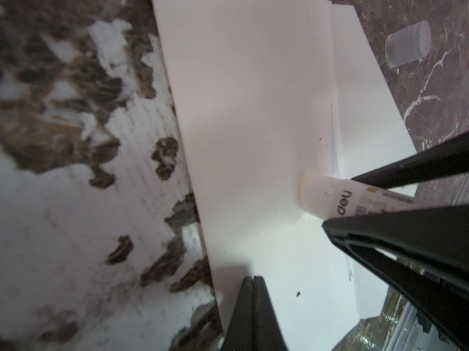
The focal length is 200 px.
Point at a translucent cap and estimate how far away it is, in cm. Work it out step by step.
Pixel: (407, 44)
Endpoints: (402, 29), (414, 60)
Size in pixels = sqrt((414 - 402)^2 + (60 - 29)^2) = 33 px
True size: about 2.6 cm
Depth = focal length * true size / size in pixels = 200 * 2.6 / 33 = 15.8 cm
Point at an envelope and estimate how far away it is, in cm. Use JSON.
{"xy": [252, 121], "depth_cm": 9.2}
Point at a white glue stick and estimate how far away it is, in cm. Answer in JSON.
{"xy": [321, 196], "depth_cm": 10.0}
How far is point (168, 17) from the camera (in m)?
0.07
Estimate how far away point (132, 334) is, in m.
0.07
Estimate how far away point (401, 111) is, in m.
0.20
